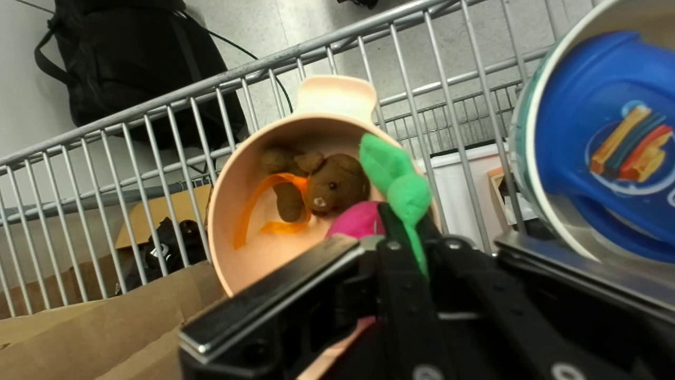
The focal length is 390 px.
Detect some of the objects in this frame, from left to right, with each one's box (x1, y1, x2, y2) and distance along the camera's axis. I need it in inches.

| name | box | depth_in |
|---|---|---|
| brown cardboard box | [0, 262, 224, 380] | 7.3 |
| black backpack | [35, 0, 247, 149] | 26.8 |
| brown cardboard box | [115, 185, 211, 250] | 28.9 |
| brown teddy bear | [261, 148, 370, 222] | 7.9 |
| blue plastic container | [535, 31, 675, 263] | 5.8 |

